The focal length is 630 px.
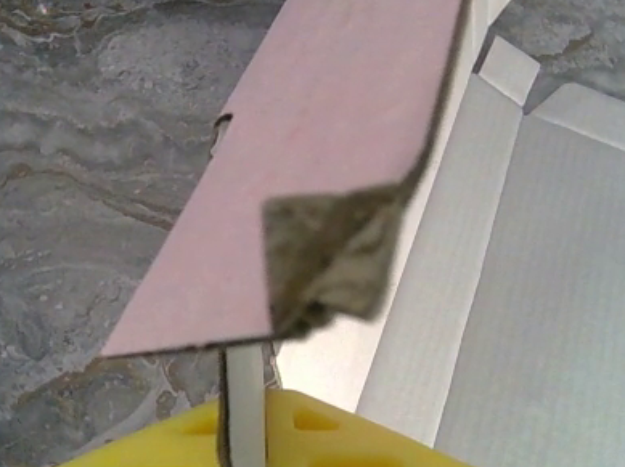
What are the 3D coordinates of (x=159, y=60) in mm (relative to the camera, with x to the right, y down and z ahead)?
(-68, -77, 271)

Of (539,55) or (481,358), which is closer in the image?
(481,358)

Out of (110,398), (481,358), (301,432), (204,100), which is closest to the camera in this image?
(301,432)

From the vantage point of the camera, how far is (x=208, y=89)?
26.8 centimetres

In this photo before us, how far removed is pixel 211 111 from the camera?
10.38 inches

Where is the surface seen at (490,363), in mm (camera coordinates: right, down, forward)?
(64, 47, 239)

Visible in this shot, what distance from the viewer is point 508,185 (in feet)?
0.88

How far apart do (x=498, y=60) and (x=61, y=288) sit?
0.21 meters

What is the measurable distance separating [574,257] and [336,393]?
0.357ft

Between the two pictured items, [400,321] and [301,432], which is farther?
[400,321]

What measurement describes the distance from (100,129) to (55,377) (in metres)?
0.10

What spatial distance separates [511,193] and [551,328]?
56 millimetres

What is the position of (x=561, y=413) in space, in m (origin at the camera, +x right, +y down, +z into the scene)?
(0.087, 0.063, 0.236)

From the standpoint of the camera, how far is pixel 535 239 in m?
0.26

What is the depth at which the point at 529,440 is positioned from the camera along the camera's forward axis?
0.23m

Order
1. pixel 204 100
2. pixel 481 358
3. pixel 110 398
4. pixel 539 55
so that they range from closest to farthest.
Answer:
1. pixel 110 398
2. pixel 481 358
3. pixel 204 100
4. pixel 539 55

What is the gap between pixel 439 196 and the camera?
0.26 metres

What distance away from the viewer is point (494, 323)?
24.5 centimetres

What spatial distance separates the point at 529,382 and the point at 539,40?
6.18 inches

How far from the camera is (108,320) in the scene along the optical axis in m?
0.23

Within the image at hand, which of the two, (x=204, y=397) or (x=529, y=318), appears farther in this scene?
(x=529, y=318)

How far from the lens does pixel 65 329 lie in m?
0.22

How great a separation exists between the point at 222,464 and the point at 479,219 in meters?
0.21
